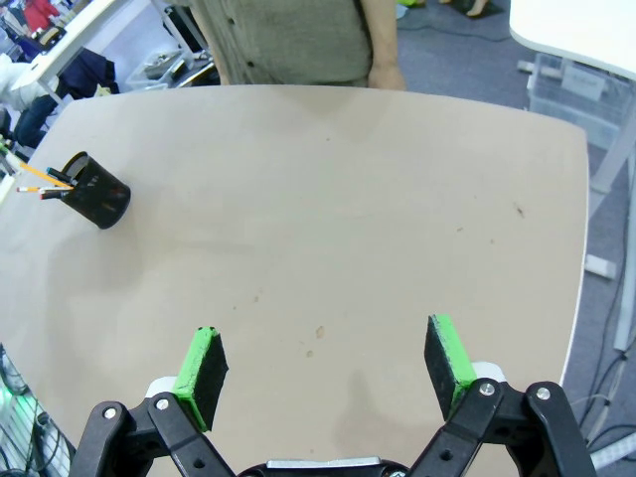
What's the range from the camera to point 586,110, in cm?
About 123.1cm.
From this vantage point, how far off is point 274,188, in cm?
The camera is 41.8cm from point 274,188.
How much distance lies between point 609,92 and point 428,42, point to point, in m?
Around 1.024m, point to point.
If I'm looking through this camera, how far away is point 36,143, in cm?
Estimated at 218.2cm.
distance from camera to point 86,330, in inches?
Close to 16.6in.
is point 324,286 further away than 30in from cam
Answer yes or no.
no
